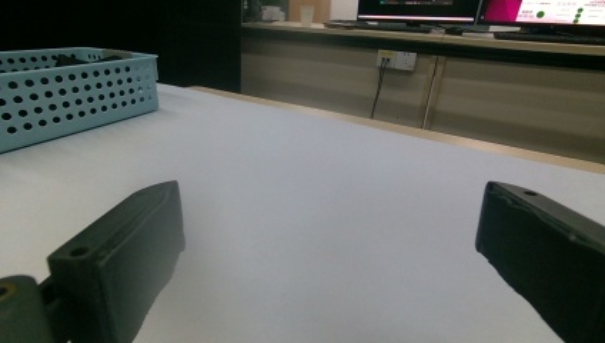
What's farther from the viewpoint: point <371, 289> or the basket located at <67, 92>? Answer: The basket located at <67, 92>
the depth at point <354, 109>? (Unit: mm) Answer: Around 1604 millimeters
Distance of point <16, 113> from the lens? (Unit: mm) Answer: Around 340 millimeters
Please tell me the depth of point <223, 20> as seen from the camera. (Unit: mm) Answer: Around 1296 millimeters
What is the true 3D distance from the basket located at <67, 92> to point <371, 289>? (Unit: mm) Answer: Around 414 millimeters
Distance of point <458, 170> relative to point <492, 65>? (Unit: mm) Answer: Around 1205 millimeters
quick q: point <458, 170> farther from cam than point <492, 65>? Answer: No
